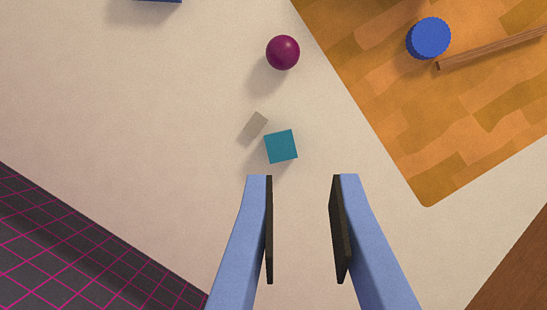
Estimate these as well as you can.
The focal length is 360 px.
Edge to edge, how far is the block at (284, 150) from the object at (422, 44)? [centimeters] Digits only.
17
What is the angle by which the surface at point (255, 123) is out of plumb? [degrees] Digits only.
90
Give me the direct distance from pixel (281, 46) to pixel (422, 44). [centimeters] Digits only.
16
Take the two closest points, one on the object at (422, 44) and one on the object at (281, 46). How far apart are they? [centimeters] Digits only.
13
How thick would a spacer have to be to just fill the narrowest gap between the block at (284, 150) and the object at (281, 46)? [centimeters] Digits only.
7
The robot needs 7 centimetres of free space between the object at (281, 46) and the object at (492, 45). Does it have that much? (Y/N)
Y
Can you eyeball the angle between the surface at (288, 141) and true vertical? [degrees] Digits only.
90
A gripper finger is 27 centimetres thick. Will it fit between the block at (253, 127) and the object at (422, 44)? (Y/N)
N
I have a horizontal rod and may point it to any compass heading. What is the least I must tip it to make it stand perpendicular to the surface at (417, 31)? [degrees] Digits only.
90
